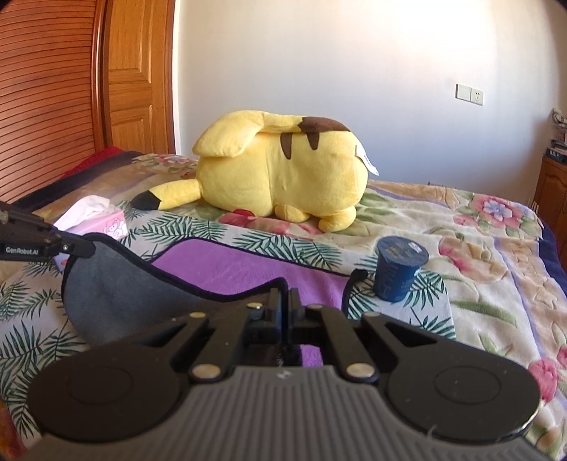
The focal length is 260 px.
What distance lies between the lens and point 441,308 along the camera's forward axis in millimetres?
296

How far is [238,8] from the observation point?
120.1 centimetres

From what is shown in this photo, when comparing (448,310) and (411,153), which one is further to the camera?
(411,153)

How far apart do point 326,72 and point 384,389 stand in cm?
154.6

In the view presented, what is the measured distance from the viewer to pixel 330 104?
52.99 inches

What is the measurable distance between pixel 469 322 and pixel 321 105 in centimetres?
137.8

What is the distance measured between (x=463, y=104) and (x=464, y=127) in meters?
0.130

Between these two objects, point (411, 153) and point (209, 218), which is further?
point (411, 153)

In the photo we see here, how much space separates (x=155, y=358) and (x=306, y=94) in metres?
1.556

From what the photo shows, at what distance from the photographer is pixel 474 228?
0.528m

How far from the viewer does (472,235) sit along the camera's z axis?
1.623 feet

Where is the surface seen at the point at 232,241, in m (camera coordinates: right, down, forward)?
(-0.086, 0.015, 0.430)

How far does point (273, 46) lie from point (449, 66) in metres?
1.020

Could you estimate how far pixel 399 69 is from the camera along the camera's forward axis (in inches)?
43.81

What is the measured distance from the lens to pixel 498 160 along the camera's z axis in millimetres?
1090

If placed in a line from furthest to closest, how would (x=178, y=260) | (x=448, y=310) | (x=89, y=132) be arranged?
(x=89, y=132)
(x=178, y=260)
(x=448, y=310)

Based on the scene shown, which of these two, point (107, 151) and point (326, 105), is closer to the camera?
point (107, 151)

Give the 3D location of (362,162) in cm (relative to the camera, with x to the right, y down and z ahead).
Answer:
(15.1, -13.4, 48.0)

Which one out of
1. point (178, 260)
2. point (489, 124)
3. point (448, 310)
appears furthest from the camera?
point (489, 124)

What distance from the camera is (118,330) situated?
178 millimetres

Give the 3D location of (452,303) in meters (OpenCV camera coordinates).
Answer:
(0.249, 0.105, 0.323)

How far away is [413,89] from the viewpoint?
1.137 m

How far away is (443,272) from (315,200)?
27.4 centimetres
